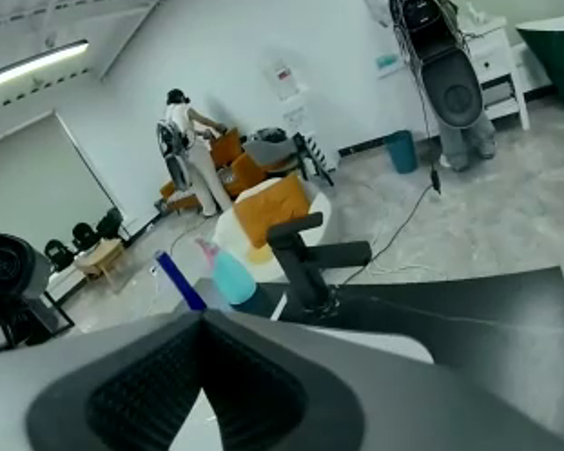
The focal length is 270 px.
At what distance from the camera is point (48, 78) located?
2.734 metres

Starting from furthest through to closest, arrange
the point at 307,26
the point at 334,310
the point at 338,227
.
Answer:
the point at 307,26
the point at 338,227
the point at 334,310

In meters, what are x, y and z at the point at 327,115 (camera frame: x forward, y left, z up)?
(2.865, -0.526, 1.160)

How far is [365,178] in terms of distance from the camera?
2497 mm

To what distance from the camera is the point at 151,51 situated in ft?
9.939

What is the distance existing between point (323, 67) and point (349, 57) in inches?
10.82

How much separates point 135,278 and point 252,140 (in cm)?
220.4

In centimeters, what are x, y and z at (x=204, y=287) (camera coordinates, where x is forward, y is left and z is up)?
(77.8, 21.8, -18.4)

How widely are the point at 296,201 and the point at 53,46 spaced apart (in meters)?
3.384

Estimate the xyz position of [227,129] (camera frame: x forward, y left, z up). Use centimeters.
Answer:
(339.5, 67.7, 125.3)

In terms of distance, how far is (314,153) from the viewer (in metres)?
2.451

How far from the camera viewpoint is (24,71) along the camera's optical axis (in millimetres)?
1595

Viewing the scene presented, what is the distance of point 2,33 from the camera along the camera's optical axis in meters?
1.178

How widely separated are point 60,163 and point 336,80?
4218 millimetres

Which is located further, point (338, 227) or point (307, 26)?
point (307, 26)

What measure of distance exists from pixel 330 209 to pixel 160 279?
1942 mm

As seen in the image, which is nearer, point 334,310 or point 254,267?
point 334,310

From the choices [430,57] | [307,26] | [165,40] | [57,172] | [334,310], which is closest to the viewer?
[334,310]

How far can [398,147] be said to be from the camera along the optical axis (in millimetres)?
2108

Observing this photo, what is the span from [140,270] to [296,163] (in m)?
2.309

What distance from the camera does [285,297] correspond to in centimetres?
55.2

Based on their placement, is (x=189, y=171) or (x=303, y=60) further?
(x=189, y=171)

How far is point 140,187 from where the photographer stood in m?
4.478
